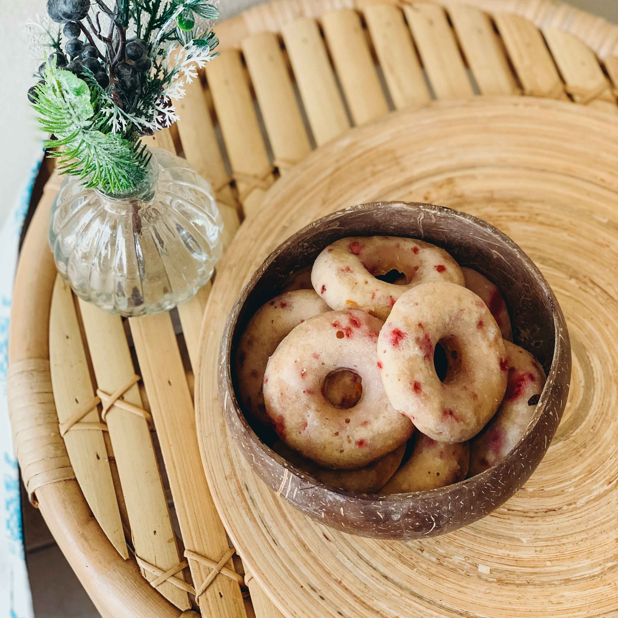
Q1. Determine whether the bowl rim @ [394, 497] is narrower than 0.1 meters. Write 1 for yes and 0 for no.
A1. 0

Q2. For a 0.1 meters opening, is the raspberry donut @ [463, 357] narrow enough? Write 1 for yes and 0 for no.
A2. 1

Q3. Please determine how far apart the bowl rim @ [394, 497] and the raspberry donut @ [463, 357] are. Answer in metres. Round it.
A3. About 0.06 meters

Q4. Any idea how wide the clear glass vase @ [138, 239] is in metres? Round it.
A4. About 0.07 meters

